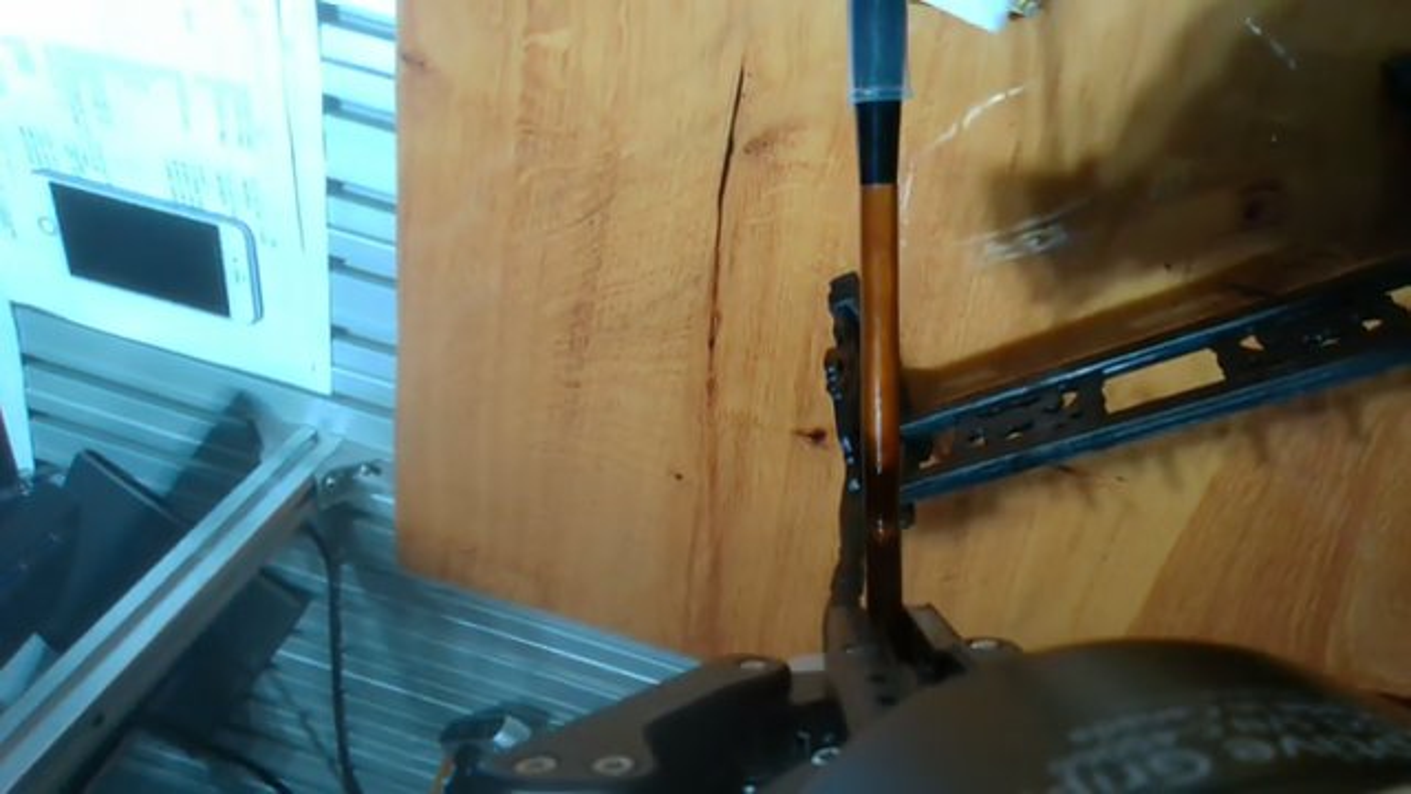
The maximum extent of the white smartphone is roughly 13.2 centimetres.
